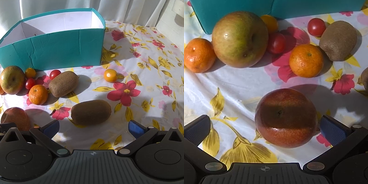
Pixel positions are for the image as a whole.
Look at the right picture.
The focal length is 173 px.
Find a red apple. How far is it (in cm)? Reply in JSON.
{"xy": [285, 117], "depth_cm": 16.1}
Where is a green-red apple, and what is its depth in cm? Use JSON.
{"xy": [240, 39], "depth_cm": 18.3}
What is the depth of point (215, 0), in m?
0.197
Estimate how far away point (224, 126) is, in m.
0.206
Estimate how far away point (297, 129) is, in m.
0.157
